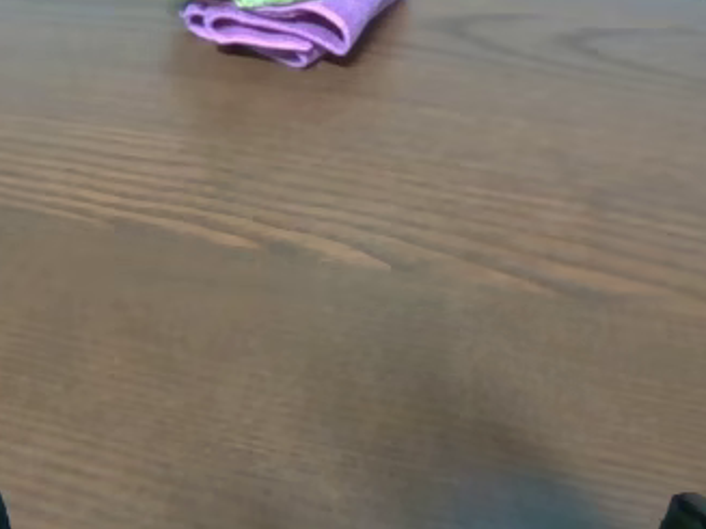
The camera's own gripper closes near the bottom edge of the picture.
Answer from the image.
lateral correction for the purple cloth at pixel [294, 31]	Left.
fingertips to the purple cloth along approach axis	15 inches.
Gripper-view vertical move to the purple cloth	Up.
